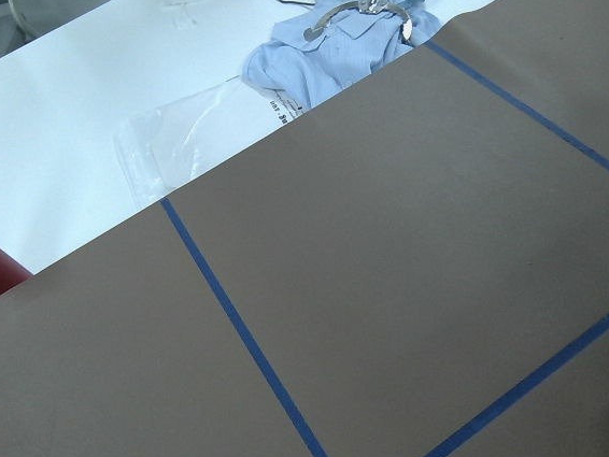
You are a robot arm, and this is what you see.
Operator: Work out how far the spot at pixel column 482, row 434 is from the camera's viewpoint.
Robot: 39.8 cm
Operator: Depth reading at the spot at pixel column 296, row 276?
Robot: 50.4 cm
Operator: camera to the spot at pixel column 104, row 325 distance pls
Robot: 50.9 cm
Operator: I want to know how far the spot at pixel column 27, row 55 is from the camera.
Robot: 99.9 cm
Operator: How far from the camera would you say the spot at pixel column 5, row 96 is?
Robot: 93.5 cm
